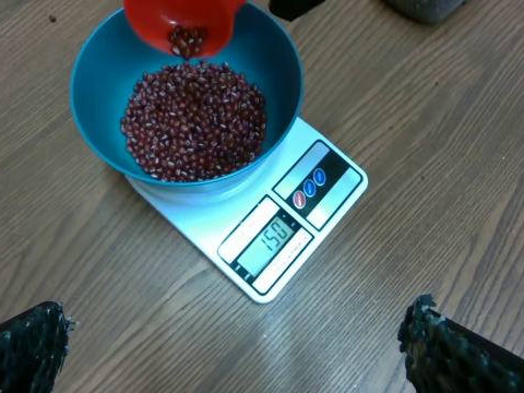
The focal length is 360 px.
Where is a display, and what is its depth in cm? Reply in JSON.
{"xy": [275, 235], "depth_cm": 30.3}
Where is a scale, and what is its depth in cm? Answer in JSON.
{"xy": [258, 222], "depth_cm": 30.4}
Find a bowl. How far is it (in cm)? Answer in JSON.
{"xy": [115, 58], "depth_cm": 28.8}
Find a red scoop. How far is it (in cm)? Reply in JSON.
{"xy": [154, 15], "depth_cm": 22.1}
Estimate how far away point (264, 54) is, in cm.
29.6
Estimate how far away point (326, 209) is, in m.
0.31
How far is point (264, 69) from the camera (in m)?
0.30
